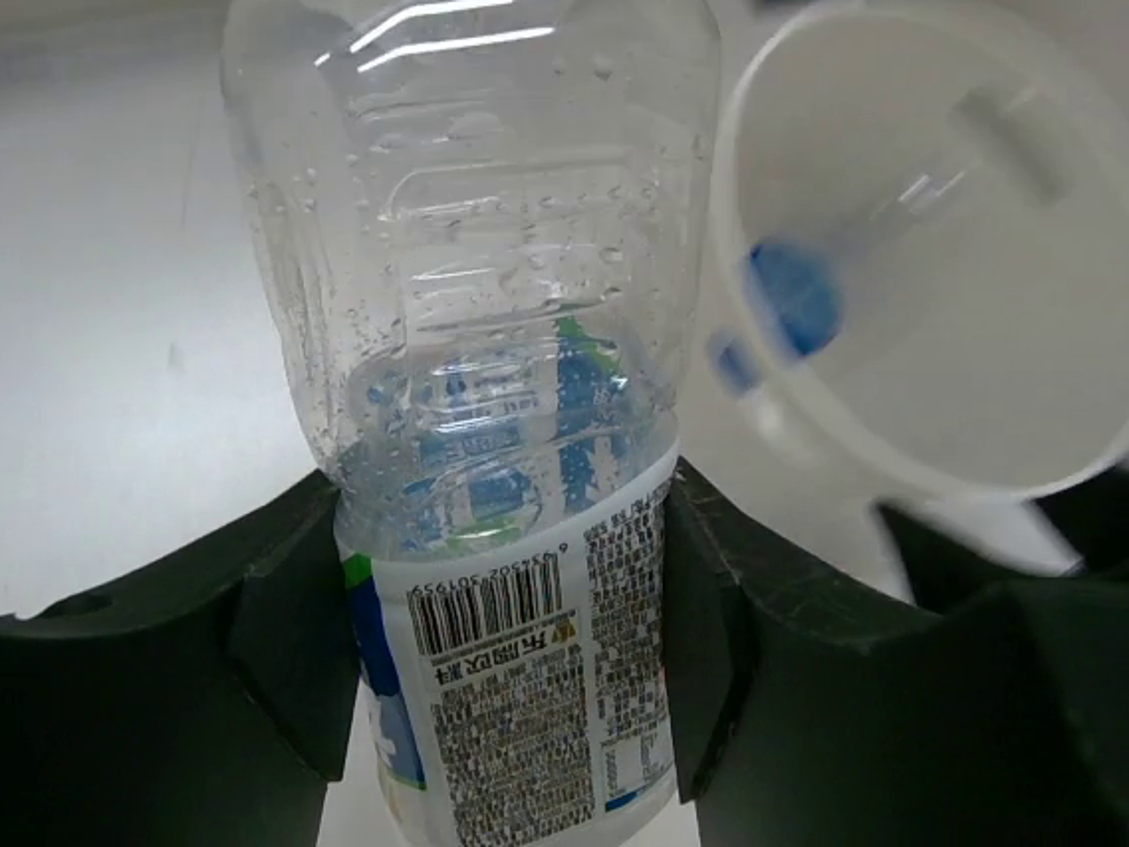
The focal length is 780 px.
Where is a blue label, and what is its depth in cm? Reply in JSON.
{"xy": [792, 292], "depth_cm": 40.6}
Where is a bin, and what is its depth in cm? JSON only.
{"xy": [1096, 292], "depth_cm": 31.7}
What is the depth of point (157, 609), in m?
0.073
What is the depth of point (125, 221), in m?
0.445
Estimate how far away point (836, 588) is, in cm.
8.1
